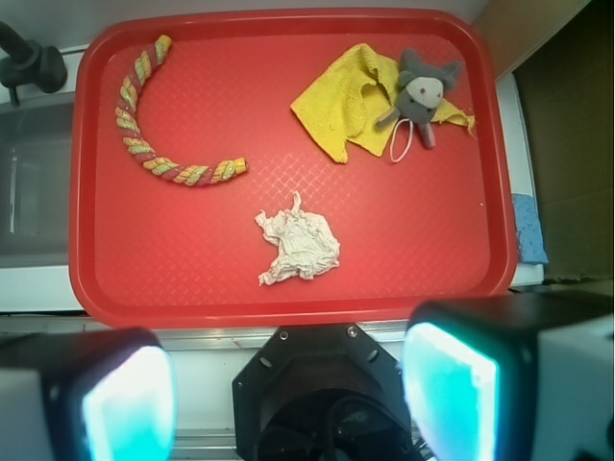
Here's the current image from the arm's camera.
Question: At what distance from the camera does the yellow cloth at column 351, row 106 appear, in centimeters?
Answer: roughly 29.1 cm

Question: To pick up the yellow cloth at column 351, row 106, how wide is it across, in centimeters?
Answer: roughly 10.5 cm

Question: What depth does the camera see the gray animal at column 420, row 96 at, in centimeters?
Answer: roughly 27.1 cm

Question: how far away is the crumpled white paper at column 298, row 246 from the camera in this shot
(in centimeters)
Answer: roughly 27.6 cm

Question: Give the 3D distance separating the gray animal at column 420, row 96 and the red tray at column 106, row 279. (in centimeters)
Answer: roughly 33.1 cm

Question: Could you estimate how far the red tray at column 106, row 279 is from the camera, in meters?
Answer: roughly 0.291 m

